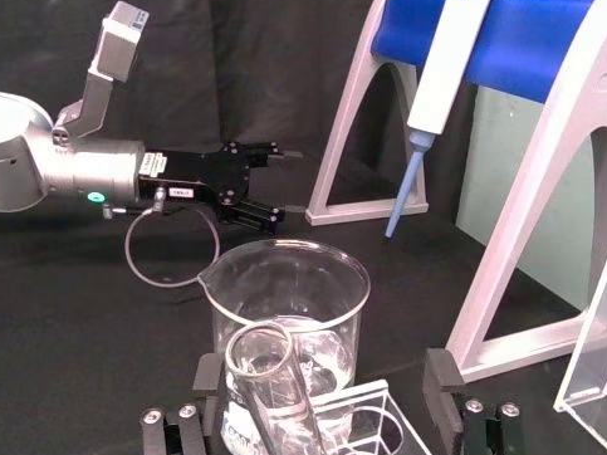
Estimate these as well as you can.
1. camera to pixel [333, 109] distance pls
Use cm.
93.9 cm.
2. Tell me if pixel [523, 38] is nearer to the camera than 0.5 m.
yep
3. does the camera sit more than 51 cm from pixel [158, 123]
yep
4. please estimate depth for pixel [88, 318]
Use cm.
Roughly 43.0 cm from the viewpoint.
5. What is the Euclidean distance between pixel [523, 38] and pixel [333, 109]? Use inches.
approx 23.9 in
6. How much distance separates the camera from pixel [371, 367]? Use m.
Its depth is about 0.410 m.
